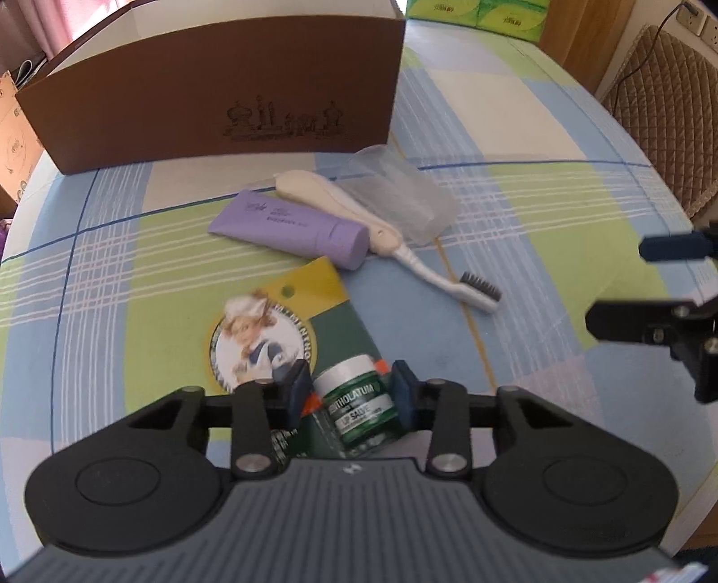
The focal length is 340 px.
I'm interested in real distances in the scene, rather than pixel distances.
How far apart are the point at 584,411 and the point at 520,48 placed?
1.876ft

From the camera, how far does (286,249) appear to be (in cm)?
20.0

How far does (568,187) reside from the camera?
25.6 cm

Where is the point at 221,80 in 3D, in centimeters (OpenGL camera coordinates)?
(-9.1, 14.2, -18.8)

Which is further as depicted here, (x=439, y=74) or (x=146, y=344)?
(x=439, y=74)

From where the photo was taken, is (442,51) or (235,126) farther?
(442,51)

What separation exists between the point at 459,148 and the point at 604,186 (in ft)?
0.553

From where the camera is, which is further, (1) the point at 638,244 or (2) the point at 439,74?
(2) the point at 439,74

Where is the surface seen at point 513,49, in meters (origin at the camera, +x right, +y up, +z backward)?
(0.272, 0.398, -0.408)

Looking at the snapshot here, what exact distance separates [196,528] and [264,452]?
0.025 m

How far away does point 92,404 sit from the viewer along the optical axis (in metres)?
0.156

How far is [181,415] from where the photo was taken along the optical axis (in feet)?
0.247

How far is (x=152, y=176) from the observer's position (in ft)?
0.795

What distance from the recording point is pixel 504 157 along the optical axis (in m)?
0.267

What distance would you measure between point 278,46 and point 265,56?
0.011m

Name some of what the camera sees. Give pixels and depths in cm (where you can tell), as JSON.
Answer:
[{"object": "brown box", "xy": [215, 93], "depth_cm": 19.6}, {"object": "purple tube", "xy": [292, 226], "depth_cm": 19.6}, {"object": "clear plastic cup", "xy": [399, 192]}, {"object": "checked tabletop", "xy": [515, 215], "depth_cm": 23.5}, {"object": "lip salve card", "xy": [287, 323], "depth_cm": 17.2}, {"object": "cream-handled brush", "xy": [390, 242], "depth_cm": 20.5}]

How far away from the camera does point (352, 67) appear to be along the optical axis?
184mm

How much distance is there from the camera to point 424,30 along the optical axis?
40.5 centimetres
